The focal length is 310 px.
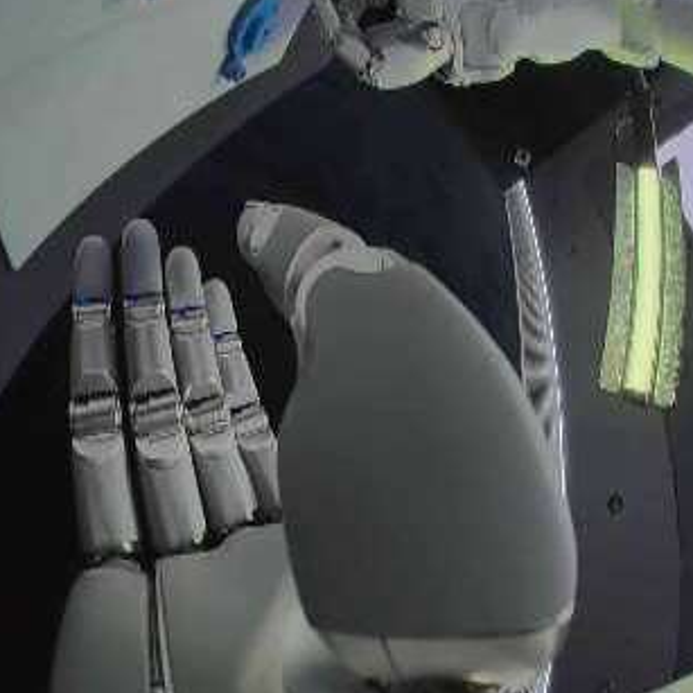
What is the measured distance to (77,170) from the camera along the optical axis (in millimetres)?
140

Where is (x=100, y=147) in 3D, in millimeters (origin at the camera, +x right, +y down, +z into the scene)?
(-170, -114, 150)

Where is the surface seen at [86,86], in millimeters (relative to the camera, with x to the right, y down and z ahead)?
(-140, -118, 103)

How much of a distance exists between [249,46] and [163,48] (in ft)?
0.345

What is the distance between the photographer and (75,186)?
0.481 feet

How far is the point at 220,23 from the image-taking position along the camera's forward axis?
177mm

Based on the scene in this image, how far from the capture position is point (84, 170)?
0.147 metres

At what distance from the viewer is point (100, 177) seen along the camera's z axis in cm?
17.0

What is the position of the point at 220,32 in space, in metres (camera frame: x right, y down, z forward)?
(-0.100, -0.213, 0.187)

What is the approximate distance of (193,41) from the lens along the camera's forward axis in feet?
0.543

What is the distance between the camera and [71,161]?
0.421ft

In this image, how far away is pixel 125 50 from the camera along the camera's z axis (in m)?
0.113

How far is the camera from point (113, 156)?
17.2 centimetres
